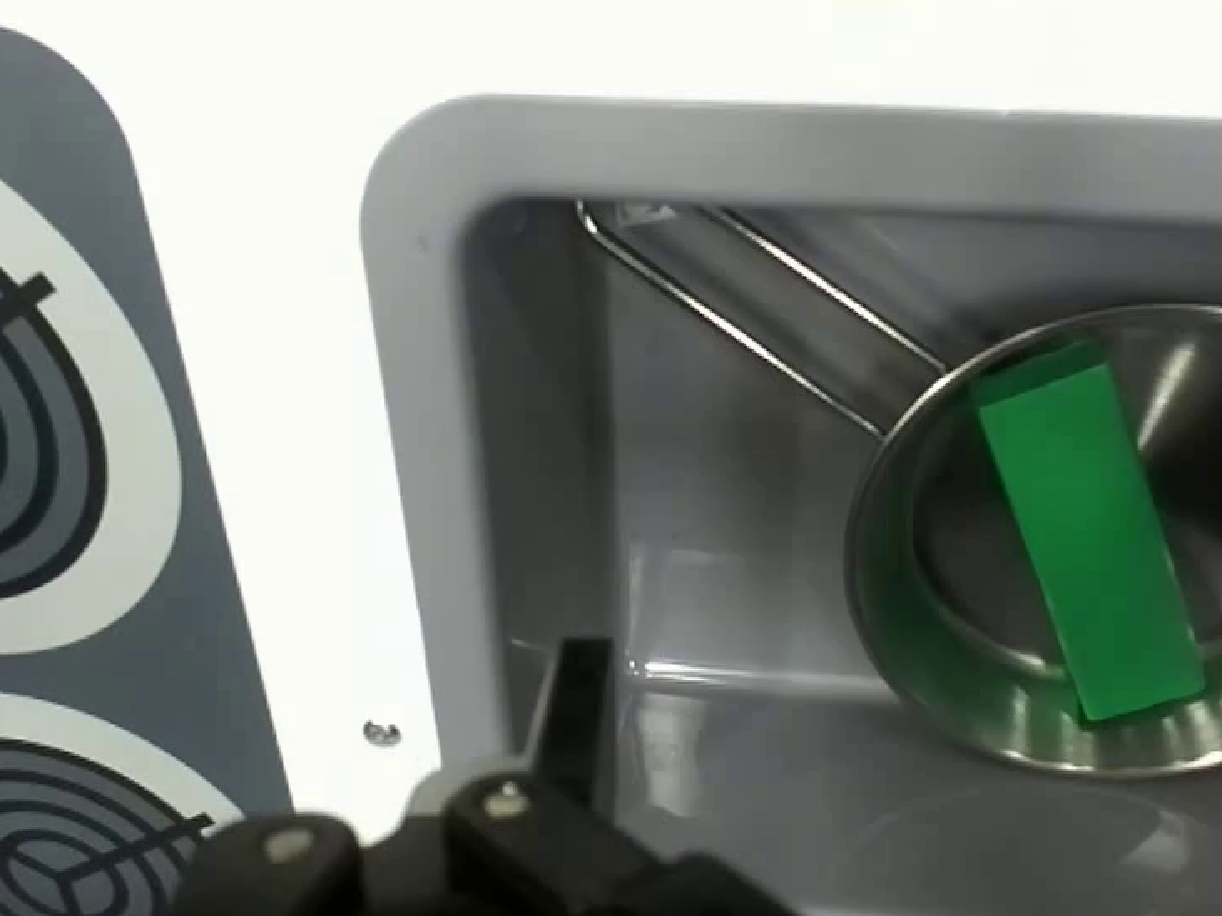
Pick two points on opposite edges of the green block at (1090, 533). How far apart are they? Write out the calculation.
Physical size ≈ 2.9 cm
Opposite edges: (1026, 555), (1155, 513)
Apparent size = sqrt((1155 - 1026)^2 + (555 - 513)^2) = 136 px
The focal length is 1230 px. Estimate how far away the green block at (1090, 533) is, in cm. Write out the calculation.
Depth = focal length * physical size / apparent size = 1230 * 2.9 / 136 = 26.2 cm
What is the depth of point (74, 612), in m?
0.252
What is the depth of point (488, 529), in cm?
22.7
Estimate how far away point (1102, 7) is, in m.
0.166
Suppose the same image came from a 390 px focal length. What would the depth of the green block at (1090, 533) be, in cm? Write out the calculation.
Depth = focal length * physical size / apparent size = 390 * 2.9 / 136 = 8.3 cm
